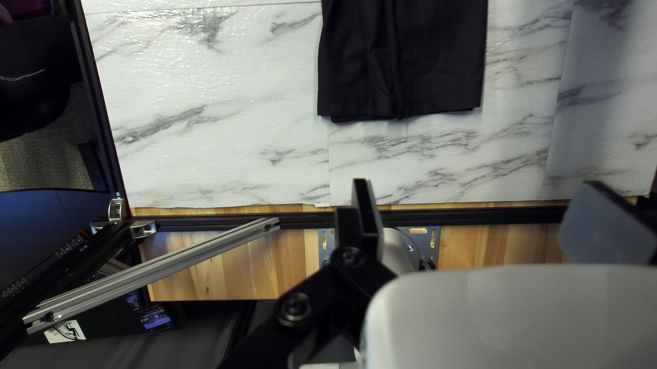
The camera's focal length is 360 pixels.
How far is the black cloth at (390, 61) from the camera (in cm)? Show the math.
True size ≈ 21.0 cm
Endpoints: (318, 61), (484, 61)
Size in pixels = 484 - 318 = 166 px
Depth = focal length × true size / size in pixels = 360 × 21.0 / 166 = 45.5 cm
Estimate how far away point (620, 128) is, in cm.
49.0
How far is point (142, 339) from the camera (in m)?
1.045
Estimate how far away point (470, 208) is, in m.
0.538
